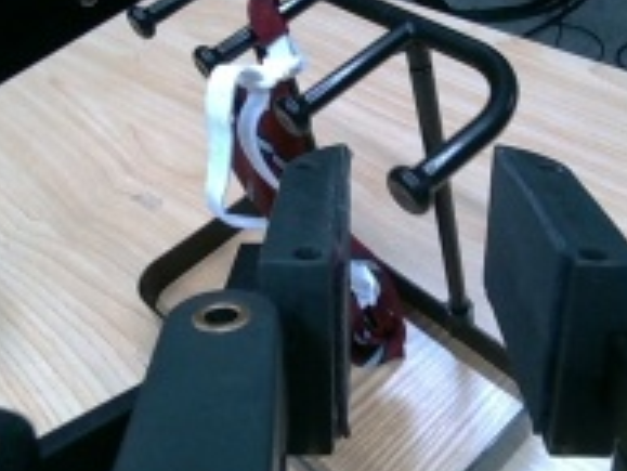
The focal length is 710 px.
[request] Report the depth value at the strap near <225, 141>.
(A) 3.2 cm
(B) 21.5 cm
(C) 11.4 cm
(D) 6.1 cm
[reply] (B)
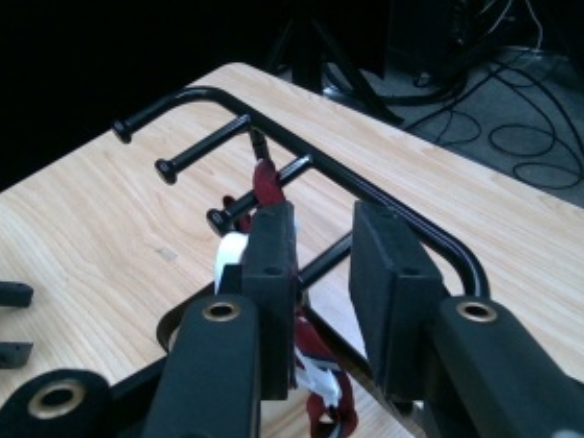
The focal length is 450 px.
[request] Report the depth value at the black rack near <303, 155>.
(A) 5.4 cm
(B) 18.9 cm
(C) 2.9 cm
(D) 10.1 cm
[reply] (B)
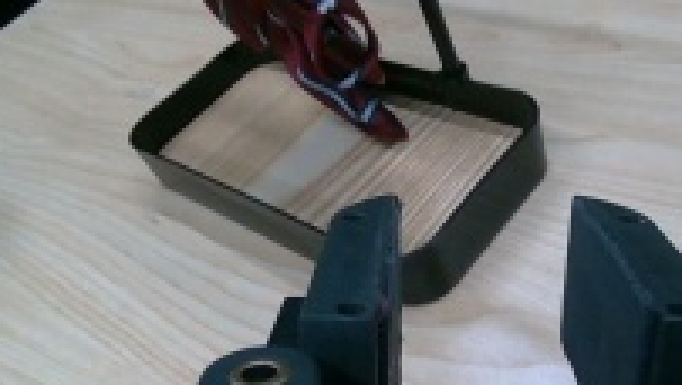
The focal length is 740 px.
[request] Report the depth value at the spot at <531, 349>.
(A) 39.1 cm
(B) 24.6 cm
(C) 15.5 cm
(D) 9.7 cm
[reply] (B)
